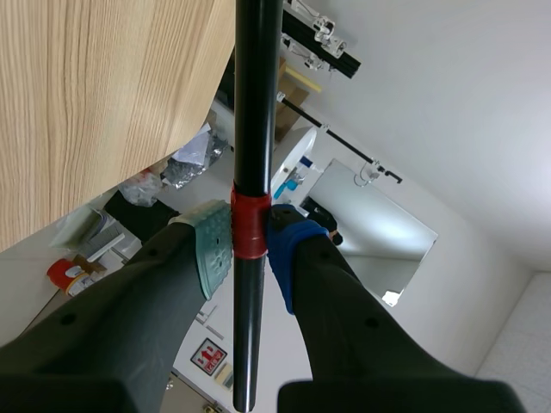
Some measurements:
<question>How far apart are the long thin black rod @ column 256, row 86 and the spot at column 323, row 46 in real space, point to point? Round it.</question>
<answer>about 1.6 m</answer>
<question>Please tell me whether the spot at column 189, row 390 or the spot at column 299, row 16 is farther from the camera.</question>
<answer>the spot at column 189, row 390</answer>
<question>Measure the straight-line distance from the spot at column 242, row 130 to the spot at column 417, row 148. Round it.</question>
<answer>about 2.2 m</answer>
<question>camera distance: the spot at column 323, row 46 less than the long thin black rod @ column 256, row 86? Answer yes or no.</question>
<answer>no</answer>
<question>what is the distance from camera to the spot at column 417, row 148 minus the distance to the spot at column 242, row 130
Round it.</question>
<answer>about 1.9 m</answer>
